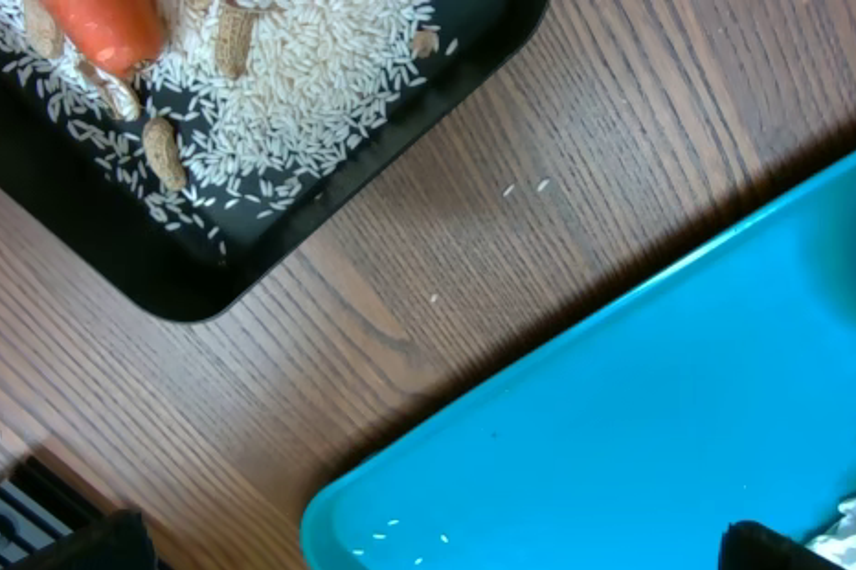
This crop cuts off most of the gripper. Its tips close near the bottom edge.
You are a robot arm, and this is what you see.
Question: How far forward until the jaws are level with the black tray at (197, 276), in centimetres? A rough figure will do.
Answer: 17

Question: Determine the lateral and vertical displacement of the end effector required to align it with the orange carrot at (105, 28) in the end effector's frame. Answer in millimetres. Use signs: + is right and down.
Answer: -104, -76

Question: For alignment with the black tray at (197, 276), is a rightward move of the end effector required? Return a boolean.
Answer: False

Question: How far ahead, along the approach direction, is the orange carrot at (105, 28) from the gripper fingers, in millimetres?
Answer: 138

